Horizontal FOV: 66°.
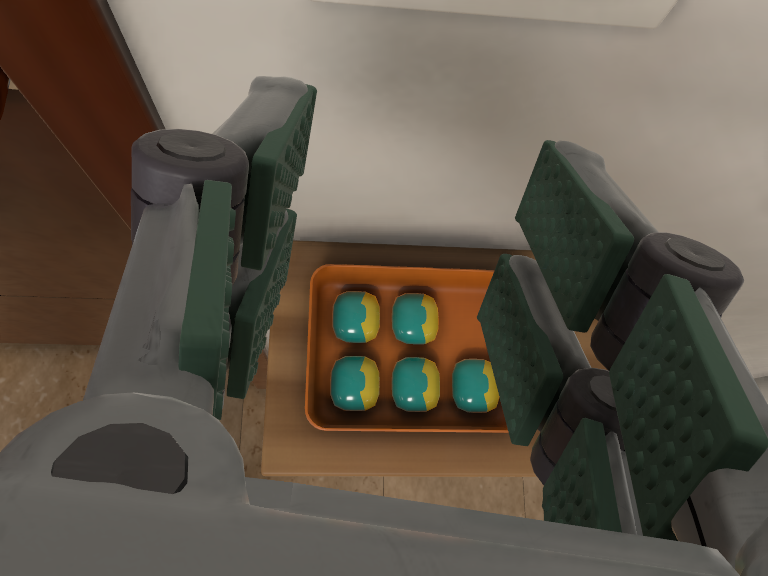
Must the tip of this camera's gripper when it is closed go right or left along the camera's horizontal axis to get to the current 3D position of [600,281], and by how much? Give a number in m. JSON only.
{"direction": "right", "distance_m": 0.031}

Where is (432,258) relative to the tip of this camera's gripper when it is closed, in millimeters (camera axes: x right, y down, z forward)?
(34, -15, 349)

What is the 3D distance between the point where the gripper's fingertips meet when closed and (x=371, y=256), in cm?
34.5

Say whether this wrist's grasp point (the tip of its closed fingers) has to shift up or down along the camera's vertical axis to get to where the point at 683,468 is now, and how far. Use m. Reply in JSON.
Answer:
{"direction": "down", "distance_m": 0.029}

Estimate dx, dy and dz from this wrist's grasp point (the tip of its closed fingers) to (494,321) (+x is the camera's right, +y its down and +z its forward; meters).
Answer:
(0.022, 0.017, 0.014)

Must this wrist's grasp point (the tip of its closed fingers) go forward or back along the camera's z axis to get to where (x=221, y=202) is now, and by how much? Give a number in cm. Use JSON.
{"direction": "back", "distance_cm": 5.5}

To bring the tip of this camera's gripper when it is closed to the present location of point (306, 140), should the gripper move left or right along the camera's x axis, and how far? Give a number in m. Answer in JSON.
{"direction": "left", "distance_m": 0.022}

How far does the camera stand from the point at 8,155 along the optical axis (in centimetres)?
50.5

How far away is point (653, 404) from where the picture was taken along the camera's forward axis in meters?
0.076

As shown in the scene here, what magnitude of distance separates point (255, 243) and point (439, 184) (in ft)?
0.967

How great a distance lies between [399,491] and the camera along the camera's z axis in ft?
4.204

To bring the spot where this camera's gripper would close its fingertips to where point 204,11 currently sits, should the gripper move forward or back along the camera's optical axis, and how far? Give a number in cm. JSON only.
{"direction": "forward", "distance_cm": 10.7}

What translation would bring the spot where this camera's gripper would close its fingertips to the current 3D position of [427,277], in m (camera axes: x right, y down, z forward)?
(0.028, 0.001, 0.326)

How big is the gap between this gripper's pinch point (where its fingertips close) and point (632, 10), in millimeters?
163

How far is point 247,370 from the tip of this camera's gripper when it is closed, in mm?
43

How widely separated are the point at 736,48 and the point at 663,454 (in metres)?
0.252

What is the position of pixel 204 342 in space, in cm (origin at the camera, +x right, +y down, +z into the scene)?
(-1.6, 0.5, 5.2)

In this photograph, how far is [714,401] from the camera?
64 millimetres

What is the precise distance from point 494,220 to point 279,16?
0.783 ft

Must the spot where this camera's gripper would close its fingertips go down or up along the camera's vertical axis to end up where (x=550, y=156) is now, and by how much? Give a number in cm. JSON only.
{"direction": "up", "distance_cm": 2.0}
